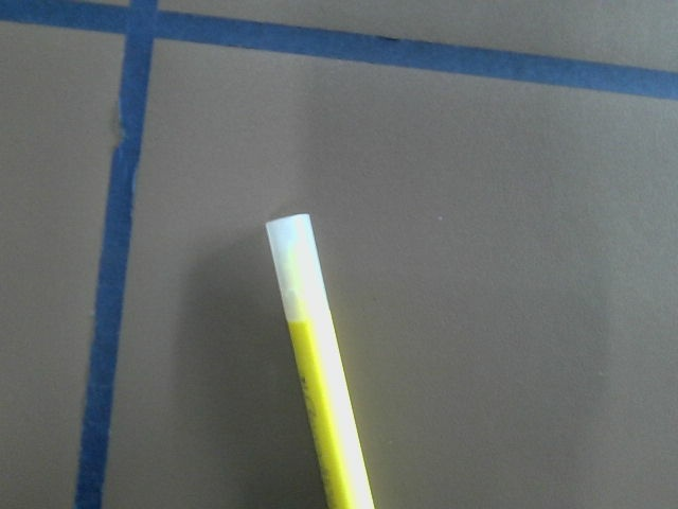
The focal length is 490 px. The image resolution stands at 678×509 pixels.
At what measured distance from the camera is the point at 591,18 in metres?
0.181

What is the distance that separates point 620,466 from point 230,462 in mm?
146

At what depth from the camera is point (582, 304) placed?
183 mm

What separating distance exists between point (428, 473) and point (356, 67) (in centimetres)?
15.2

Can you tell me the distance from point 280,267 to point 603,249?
120mm

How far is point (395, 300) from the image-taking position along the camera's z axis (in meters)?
0.181

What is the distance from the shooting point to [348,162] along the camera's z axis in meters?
0.179

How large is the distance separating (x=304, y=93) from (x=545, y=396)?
0.143 meters

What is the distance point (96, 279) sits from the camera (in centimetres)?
17.8

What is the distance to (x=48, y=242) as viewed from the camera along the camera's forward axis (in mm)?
177

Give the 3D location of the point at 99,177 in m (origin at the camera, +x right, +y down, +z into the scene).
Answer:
(-0.087, -0.027, 0.177)

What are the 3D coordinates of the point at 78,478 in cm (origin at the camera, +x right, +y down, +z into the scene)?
(-9.6, 8.3, 17.9)

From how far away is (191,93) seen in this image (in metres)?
0.177

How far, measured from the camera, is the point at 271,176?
0.179 m

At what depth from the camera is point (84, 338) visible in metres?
0.178

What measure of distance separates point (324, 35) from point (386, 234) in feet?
0.249

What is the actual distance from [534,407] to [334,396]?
7.7 centimetres

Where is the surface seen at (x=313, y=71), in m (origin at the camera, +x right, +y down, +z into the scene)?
(-0.010, -0.066, 0.178)
